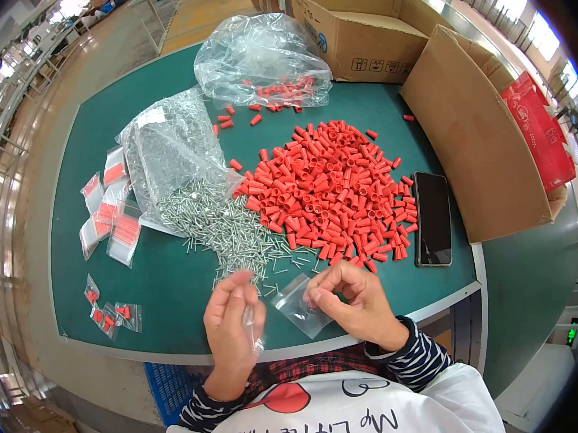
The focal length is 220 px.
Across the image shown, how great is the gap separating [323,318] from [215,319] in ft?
0.415

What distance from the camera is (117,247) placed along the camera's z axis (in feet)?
1.026

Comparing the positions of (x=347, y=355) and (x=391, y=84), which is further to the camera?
(x=391, y=84)

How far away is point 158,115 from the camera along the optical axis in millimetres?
301

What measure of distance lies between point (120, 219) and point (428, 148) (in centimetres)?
61.6

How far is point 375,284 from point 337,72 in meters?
0.400

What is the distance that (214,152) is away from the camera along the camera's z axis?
331 mm

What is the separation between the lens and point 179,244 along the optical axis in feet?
1.075

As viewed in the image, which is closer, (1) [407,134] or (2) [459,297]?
(2) [459,297]

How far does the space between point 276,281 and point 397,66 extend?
1.601ft

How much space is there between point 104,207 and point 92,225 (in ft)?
0.180

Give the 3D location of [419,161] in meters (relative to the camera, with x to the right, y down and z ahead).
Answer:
(0.251, -0.104, 0.365)

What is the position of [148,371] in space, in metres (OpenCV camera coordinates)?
(-0.584, 0.673, 0.634)

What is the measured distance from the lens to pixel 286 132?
0.380 metres

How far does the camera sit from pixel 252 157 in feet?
1.205

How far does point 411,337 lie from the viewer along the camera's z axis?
21.9 cm

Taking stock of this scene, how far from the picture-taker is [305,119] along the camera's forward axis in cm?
38.8

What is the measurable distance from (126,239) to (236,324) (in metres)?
0.263

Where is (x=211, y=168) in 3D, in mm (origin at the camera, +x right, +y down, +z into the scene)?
(-119, -75, 324)

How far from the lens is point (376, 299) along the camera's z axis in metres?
0.210
